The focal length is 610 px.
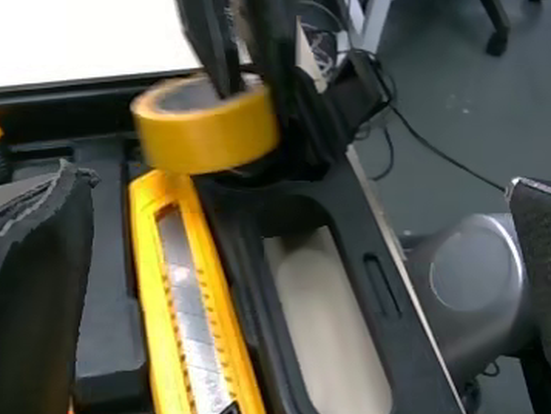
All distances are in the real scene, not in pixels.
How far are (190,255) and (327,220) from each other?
0.06 metres

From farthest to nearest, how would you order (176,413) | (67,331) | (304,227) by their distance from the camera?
(304,227)
(176,413)
(67,331)

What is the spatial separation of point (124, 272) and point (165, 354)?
0.04 meters

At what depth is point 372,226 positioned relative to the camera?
0.764 ft

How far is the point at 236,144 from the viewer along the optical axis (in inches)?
8.35

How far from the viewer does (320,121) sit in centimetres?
24.5

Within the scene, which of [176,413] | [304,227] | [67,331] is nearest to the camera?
[67,331]

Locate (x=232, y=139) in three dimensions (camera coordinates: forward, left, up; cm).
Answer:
(21.1, 1.5, 2.3)

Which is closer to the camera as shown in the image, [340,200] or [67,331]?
[67,331]

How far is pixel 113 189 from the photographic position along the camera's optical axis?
240 mm

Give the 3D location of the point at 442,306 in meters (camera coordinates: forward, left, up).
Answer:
(0.434, -0.119, -0.072)

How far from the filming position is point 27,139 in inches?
10.03

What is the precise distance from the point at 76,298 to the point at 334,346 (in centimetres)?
13.7

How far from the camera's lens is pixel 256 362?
0.20 metres

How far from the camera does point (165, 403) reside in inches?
7.19

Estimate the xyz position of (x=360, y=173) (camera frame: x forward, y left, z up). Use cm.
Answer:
(25.4, -3.5, 1.4)

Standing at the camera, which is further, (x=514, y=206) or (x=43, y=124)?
(x=43, y=124)

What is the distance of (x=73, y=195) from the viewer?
8.4 cm

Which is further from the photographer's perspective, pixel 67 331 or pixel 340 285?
pixel 340 285

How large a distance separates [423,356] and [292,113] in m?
0.10

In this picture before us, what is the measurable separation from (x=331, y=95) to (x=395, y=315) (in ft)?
0.31

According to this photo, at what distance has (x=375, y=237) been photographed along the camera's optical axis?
22.8 cm

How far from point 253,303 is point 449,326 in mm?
251
